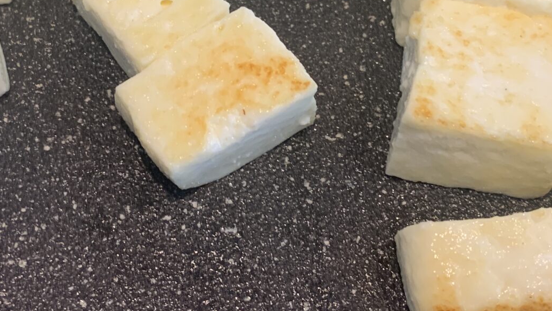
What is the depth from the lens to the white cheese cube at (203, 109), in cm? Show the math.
Edge pixels: (146, 152), (296, 57)
Real size across the line of sight ≈ 3.8 cm
Apparent size = √((296 - 146)² + (152 - 57)²) = 178 px
Focal length ≈ 1020 px
Depth = focal length × real size / apparent size = 1020 × 3.8 / 178 = 21.8 cm
